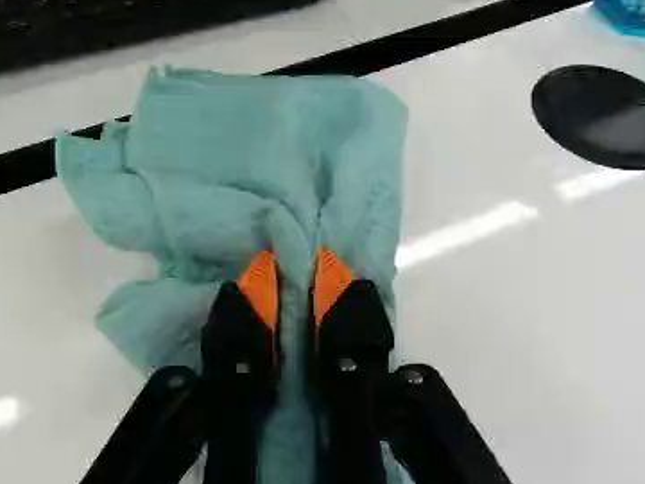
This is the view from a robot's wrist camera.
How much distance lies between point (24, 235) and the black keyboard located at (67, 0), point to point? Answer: around 169 millimetres
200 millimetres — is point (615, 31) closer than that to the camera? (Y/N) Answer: N
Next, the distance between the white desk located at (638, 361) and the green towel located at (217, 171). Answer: around 210 millimetres
